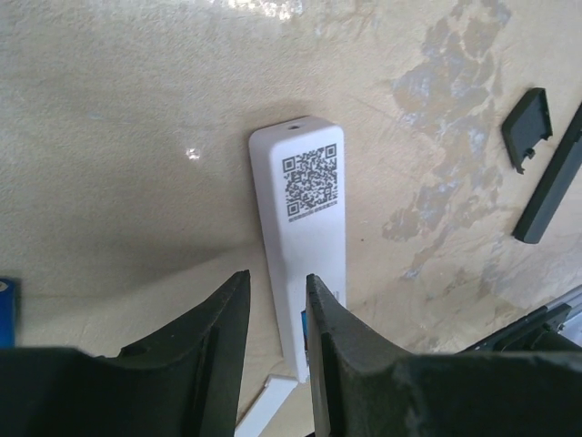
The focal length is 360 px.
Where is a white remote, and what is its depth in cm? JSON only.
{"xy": [297, 154], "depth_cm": 13.4}
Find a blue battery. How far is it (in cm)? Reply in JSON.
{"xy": [6, 286], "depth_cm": 11.5}
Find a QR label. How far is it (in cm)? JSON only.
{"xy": [310, 173], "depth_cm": 14.2}
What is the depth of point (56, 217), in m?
0.12
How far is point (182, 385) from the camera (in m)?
0.06
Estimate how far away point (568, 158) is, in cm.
29.8
